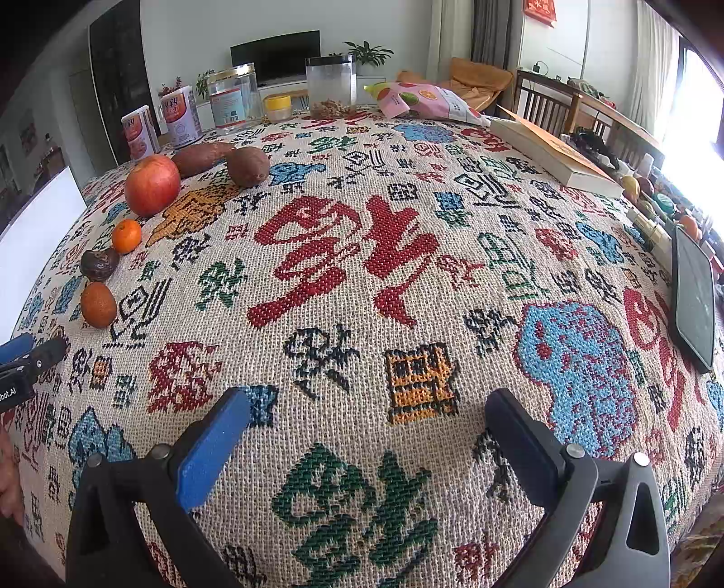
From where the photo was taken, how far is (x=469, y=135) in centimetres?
33.0

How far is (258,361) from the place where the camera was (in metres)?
0.121

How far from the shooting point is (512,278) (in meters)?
0.152

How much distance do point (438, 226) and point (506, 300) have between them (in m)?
0.071

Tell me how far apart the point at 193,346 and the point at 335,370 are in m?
0.077

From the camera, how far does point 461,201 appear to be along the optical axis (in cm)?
20.4

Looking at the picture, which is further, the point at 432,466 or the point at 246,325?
the point at 246,325

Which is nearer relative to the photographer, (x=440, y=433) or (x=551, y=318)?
(x=440, y=433)

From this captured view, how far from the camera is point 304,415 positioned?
106mm

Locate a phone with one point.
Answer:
(692,294)

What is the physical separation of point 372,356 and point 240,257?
10.7 cm

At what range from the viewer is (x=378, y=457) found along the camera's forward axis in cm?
9.5

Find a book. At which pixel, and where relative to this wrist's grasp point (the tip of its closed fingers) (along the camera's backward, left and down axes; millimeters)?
(551, 153), offset (-125, -236, -237)

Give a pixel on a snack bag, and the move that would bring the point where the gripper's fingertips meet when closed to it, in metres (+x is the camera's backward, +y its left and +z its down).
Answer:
[425,102], offset (-0.211, -0.092, -0.364)

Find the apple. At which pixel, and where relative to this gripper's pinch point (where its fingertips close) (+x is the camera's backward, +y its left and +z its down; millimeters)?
(152, 184), offset (-57, 204, -157)

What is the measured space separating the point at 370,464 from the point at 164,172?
292mm

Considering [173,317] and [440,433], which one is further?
[173,317]

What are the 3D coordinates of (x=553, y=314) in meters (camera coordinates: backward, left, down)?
(-0.135, -0.109, 0.002)

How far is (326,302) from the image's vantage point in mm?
141

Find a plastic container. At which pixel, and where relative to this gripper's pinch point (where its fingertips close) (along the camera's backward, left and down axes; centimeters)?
(330, 86), offset (-20.8, 5.9, -39.9)

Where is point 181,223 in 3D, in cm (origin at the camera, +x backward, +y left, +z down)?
(-19.5, 16.1, -7.7)

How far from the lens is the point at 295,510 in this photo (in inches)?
3.23
